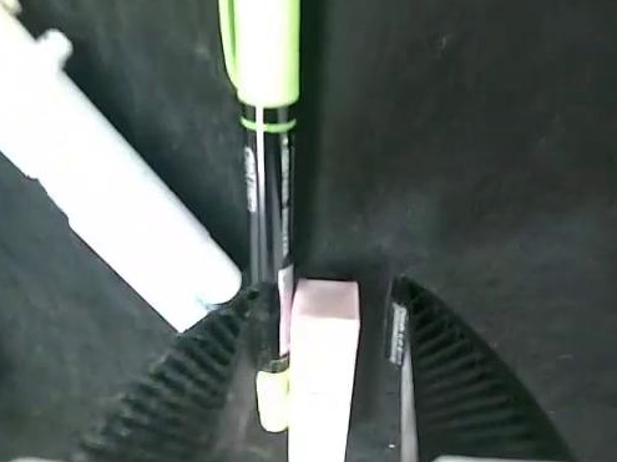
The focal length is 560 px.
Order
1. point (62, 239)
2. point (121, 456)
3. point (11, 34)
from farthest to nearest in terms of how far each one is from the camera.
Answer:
point (62, 239), point (11, 34), point (121, 456)

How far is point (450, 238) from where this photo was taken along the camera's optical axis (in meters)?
0.13

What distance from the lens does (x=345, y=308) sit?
133mm

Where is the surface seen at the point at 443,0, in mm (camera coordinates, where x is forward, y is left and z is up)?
(106, -25, 43)

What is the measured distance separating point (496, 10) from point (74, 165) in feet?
0.30

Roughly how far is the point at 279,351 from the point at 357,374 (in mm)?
29

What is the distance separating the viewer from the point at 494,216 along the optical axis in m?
0.13

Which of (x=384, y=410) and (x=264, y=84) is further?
(x=384, y=410)

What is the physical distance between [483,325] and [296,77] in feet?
0.27

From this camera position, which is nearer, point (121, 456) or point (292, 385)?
point (121, 456)

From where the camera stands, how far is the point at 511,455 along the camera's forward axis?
0.08 m

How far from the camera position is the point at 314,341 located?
13.5 cm

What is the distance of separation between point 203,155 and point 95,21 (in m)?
0.03

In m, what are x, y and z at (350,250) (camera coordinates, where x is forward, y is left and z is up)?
(0.138, -0.010, -0.005)

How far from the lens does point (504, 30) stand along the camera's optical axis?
10.8 centimetres

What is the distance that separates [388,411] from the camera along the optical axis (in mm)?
167

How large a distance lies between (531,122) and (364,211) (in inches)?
1.60

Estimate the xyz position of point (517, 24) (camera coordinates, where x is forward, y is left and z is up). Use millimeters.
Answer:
(107, -40, 39)

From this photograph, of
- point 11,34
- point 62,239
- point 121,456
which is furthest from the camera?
point 62,239

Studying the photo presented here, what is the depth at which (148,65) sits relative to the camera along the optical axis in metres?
0.12

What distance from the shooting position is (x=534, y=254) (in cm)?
13.3

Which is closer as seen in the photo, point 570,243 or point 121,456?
point 121,456

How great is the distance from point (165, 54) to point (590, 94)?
8.6 cm
